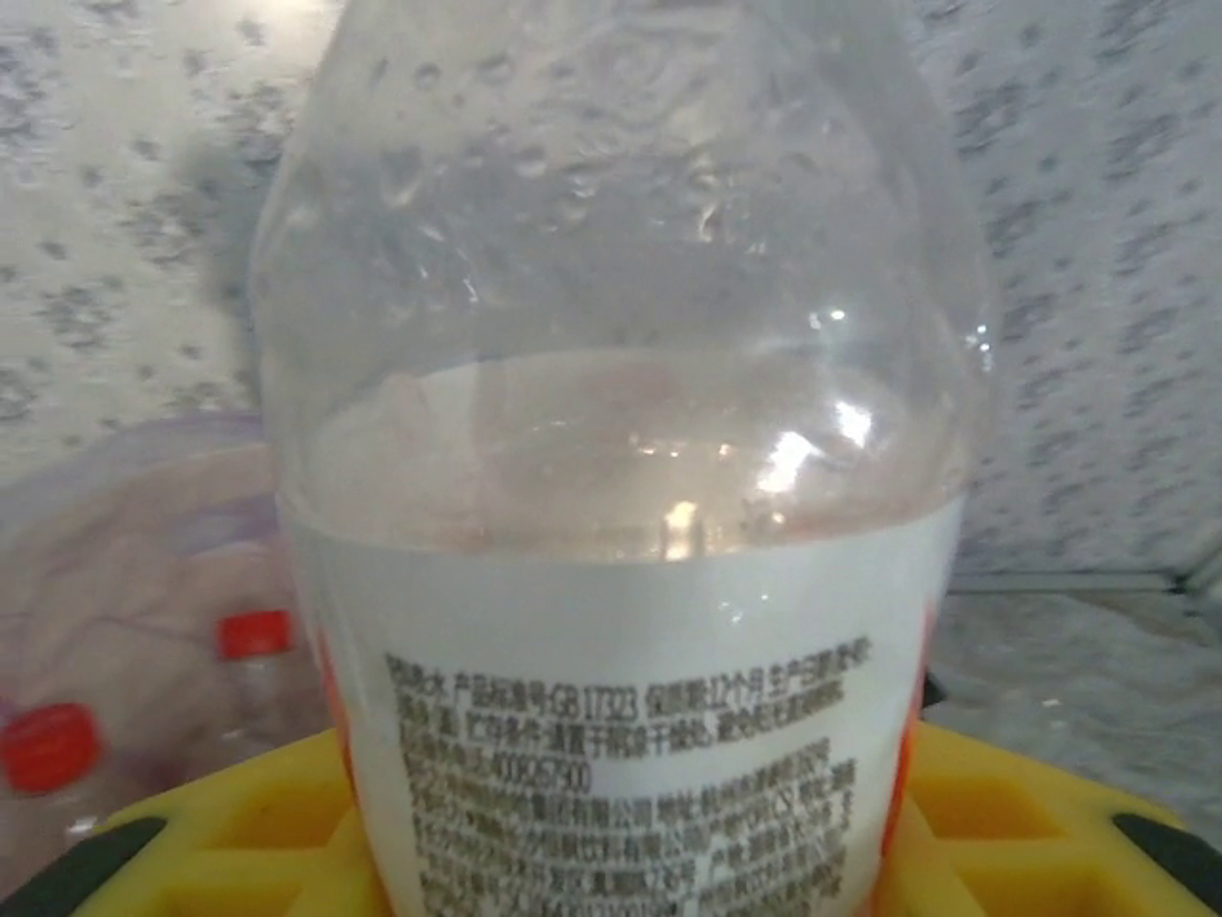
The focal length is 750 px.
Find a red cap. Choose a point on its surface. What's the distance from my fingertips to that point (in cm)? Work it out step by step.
Where the fingertips would meet: at (630, 741), depth ≈ 9.3 cm
Red cap: at (48, 744), depth ≈ 27.4 cm
Ahead = object depth - fingertip depth = 27.4 - 9.3 = 18.1 cm
Right of the fingertips ≈ -21.3 cm
Down from the fingertips ≈ 7.0 cm
Distance = sqrt(ahead^2 + right^2 + down^2) = sqrt(18.1^2 + (-21.3)^2 + 7.0^2) = 28.8 cm
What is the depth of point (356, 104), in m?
0.358
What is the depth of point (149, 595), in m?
0.327
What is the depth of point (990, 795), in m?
0.069
